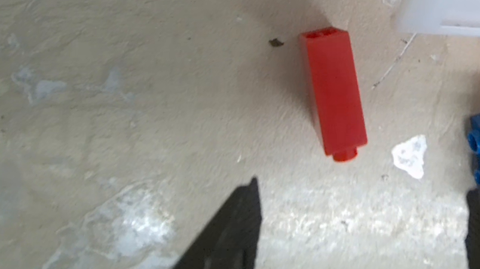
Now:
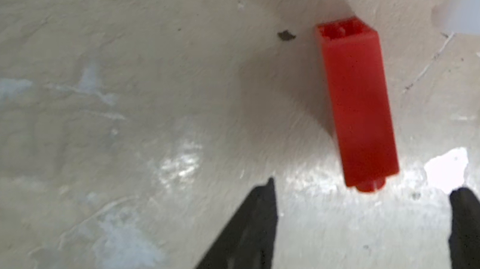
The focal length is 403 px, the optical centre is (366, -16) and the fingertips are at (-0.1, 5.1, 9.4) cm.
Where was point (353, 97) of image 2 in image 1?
[330, 87]
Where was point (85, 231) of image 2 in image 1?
[106, 211]
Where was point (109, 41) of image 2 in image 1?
[131, 48]
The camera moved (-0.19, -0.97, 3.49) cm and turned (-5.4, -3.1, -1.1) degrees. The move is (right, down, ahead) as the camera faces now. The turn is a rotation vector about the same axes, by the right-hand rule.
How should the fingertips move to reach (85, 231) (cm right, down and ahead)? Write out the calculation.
Same point in image 1: (106, 211)
Lens distortion: small
Without the rotation = (106, 211) rotated by (5.4, 3.1, 1.1) degrees = (143, 153)
Parallax in y = 153 - 231 = -78 px
Pixels from centre = 153 - (-16) = 169 px
Depth = (focal length * move down - pixels from centre * move ahead) / parallax = (403 * (-0.97) - 169 * 3.49) / (-78) = (-390.91 - 589.81) / (-78) = -980.72 / (-78) = 12.6 cm
Right of the camera ≈ -8.8 cm
Down from the camera ≈ 7.3 cm
From the fingertips = (right, down, depth) - fingertips = (-8.8, 7.3, 12.6) - (-0.1, 5.1, 9.4) = (-8.7, 2.2, 3.2) cm
Would the fingertips close on that exact spot? no
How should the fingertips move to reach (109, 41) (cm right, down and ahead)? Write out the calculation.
Same point in image 1: (131, 48)
Lens distortion: small
Without the rotation = (131, 48) rotated by (5.4, 3.1, 1.1) degrees = (161, 4)
Parallax in x = 161 - 109 = 52 px
Pixels from centre = 161 - 366 = -205 px
Depth = (focal length * move right - pixels from centre * move ahead) / parallax = (403 * (-0.19) - (-205) * 3.49) / 52 = (-76.57 - (-715.45)) / 52 = 638.88 / 52 = 12.3 cm
Right of the camera = (x - centre x) * depth / focal length = (109 - 366) * 12.3 / 403 = -7.8 cm
Down from the camera = (y - centre y) * depth / focal length = (41 - (-16)) * 12.3 / 403 = 1.7 cm
From the fingertips = (right, down, depth) - fingertips = (-7.8, 1.7, 12.3) - (-0.1, 5.1, 9.4) = (-7.7, -3.4, 2.9) cm
Would the fingertips close on that exact spot? no
